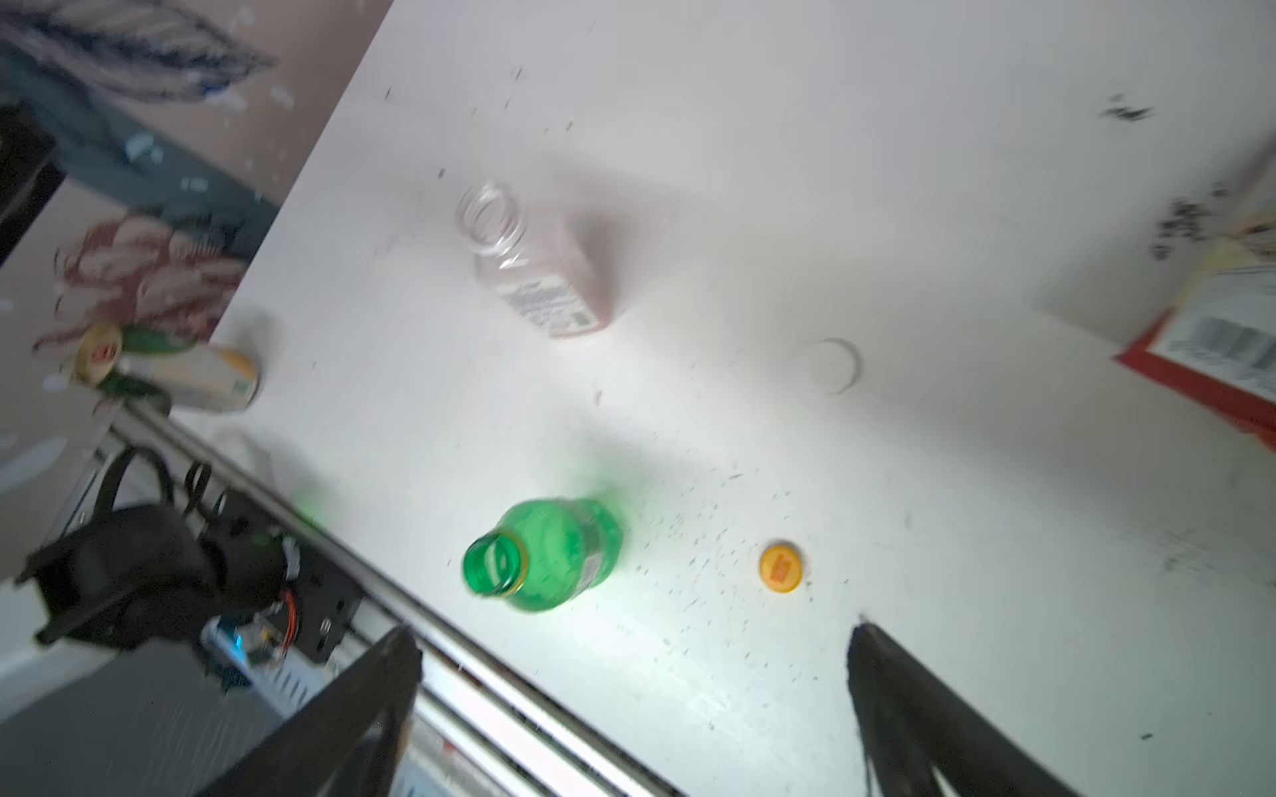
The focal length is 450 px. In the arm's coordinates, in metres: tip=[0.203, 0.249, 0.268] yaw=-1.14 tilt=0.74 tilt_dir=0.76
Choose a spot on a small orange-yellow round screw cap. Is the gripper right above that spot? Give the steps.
Small orange-yellow round screw cap: at (781, 562)
Where the gripper would land: (734, 544)
Error right in the picture: about 0.034 m
Error up in the picture: about -0.009 m
Picture right, in the arm's axes = (cos(yaw), sin(yaw)) = (cos(-1.14), sin(-1.14)) = (0.418, -0.909)
Picture up, in the arm's axes = (-sin(yaw), cos(yaw)) = (0.909, 0.418)
Move = error right * picture right + error up * picture up = 0.034 * (0.418, -0.909) + (-0.009) * (0.909, 0.418) = (0.006, -0.035) m
Goal = tip + move = (0.203, 0.249) + (0.006, -0.035) = (0.209, 0.214) m
Length of the move = sqrt(0.006^2 + (-0.035)^2) = 0.036 m
Lined up (within 0.02 m)? 0.036 >= 0.02, so no
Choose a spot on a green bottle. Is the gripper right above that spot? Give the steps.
Green bottle: at (551, 549)
Where the gripper would land: (734, 544)
Error right in the picture: about -0.088 m
Error up in the picture: about 0.005 m
Picture right, in the arm's axes = (cos(yaw), sin(yaw)) = (cos(-1.14), sin(-1.14)) = (0.418, -0.909)
Picture up, in the arm's axes = (-sin(yaw), cos(yaw)) = (0.909, 0.418)
Move = error right * picture right + error up * picture up = -0.088 * (0.418, -0.909) + 0.005 * (0.909, 0.418) = (-0.032, 0.082) m
Goal = tip + move = (0.203, 0.249) + (-0.032, 0.082) = (0.171, 0.331) m
Length of the move = sqrt((-0.032)^2 + 0.082^2) = 0.088 m
Lined up (within 0.02 m)? 0.088 >= 0.02, so no
